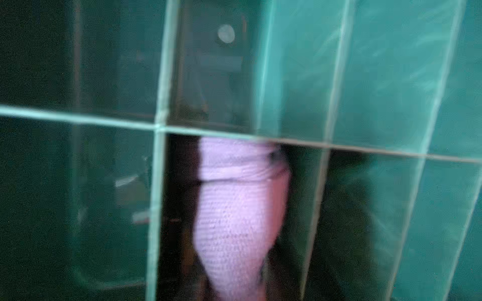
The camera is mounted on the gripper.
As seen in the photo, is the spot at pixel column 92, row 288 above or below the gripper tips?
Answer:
below
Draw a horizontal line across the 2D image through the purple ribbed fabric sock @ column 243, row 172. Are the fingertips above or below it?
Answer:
below
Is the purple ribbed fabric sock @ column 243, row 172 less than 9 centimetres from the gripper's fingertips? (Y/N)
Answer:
Y
